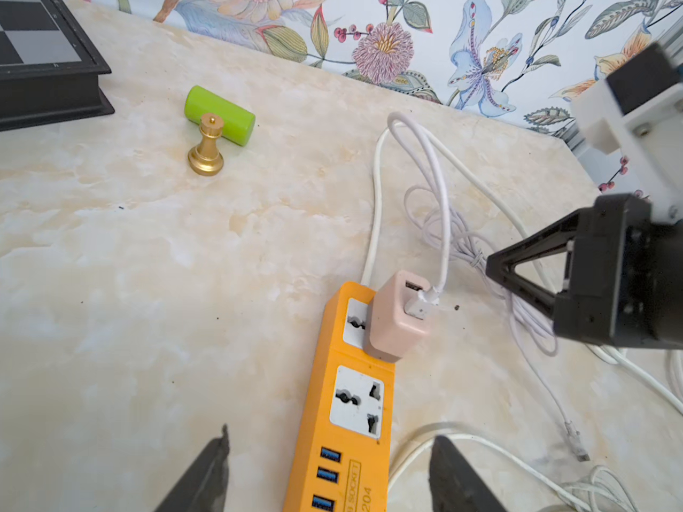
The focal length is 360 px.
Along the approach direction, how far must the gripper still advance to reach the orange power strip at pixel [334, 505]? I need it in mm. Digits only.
48
